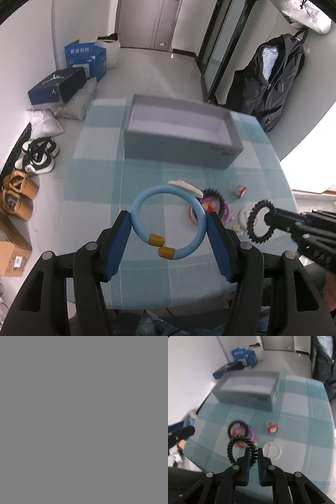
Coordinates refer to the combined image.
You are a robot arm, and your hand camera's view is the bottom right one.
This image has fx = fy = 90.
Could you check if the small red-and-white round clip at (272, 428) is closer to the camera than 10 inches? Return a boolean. true
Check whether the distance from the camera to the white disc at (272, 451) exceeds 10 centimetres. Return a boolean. true
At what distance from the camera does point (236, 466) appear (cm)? 7.1 centimetres
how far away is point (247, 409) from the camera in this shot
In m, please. 0.238 metres
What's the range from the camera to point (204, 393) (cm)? 93.4 centimetres
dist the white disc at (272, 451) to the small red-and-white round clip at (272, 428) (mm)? 47 millimetres
